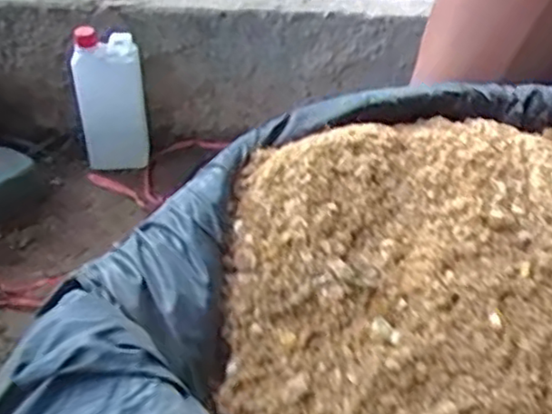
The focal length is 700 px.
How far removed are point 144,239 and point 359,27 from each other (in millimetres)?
894

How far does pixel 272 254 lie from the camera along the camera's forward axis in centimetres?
20.6

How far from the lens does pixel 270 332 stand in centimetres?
19.5

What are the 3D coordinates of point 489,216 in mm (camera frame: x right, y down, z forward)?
(70, 3, 226)

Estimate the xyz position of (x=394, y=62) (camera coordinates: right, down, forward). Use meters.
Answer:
(0.178, -0.217, 1.043)

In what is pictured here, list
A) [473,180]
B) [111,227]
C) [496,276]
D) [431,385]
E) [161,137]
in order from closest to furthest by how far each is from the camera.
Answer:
1. [431,385]
2. [496,276]
3. [473,180]
4. [111,227]
5. [161,137]

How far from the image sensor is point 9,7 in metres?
1.104

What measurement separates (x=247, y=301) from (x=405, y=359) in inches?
1.84

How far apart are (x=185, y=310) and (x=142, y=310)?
11 millimetres

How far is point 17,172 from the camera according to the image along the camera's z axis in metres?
1.060

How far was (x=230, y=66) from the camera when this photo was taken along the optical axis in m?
1.099

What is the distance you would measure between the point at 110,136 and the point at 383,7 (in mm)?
466

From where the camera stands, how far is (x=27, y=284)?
3.043 feet

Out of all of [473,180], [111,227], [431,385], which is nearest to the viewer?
[431,385]

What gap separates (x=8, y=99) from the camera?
114.2cm

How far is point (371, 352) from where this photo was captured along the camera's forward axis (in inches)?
7.65

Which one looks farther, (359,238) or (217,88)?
(217,88)

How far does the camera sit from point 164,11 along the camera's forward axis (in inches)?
41.96

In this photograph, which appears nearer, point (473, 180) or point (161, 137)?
point (473, 180)

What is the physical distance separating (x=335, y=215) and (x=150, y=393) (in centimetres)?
8.7

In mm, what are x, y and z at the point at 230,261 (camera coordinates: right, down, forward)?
(-13, 16, 206)

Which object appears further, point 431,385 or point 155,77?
point 155,77

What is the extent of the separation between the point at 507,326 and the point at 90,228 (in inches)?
35.47
